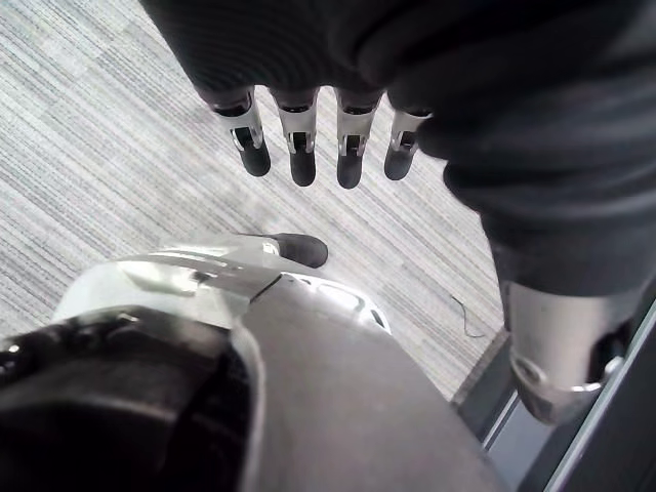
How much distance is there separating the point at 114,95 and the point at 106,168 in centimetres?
12.6

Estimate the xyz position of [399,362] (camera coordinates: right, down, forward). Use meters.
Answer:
(0.023, 0.041, 0.119)

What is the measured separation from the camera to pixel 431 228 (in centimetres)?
64.6

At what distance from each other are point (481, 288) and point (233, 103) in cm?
65.5

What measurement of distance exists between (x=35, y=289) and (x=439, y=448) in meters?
0.705

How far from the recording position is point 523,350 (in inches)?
3.72

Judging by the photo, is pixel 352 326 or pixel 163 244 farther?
pixel 163 244

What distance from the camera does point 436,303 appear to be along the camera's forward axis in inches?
25.57

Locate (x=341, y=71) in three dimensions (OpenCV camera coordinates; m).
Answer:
(0.001, -0.046, 0.079)

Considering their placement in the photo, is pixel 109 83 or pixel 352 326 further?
pixel 109 83

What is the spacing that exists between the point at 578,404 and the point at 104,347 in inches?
5.21

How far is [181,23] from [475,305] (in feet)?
2.292

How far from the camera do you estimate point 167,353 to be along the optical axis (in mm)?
75

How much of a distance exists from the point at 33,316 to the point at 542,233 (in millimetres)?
742

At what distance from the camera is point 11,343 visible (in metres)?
0.073

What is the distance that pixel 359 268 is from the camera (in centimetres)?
61.9

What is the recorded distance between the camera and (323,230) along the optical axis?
0.605 m

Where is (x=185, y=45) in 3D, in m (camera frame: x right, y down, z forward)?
(-0.037, -0.050, 0.075)

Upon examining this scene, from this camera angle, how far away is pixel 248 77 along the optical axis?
0.087 metres

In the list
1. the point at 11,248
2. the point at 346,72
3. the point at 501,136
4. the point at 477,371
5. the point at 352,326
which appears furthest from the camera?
the point at 477,371

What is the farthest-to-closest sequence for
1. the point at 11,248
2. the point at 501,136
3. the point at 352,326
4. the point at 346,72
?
the point at 11,248
the point at 352,326
the point at 346,72
the point at 501,136

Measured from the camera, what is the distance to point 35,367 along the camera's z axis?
64 mm
